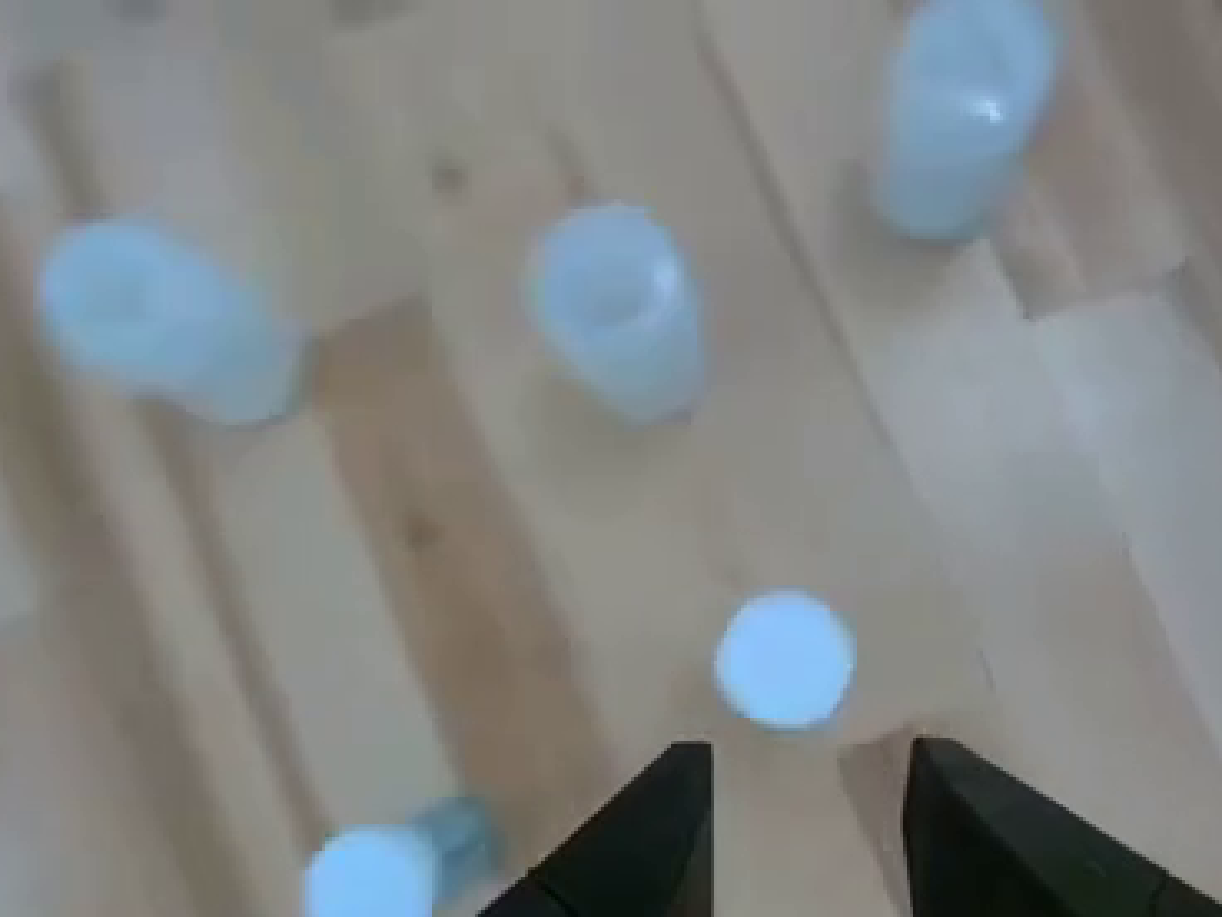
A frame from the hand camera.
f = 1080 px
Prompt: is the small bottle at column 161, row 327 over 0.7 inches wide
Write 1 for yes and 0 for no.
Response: 1

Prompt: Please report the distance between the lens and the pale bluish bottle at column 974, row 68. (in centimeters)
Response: 21.7 centimeters

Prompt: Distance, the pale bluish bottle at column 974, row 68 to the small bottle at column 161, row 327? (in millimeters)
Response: 177 millimeters

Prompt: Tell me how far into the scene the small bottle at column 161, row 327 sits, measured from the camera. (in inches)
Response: 8.9 inches

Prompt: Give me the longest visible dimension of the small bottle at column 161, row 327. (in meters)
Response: 0.063 meters

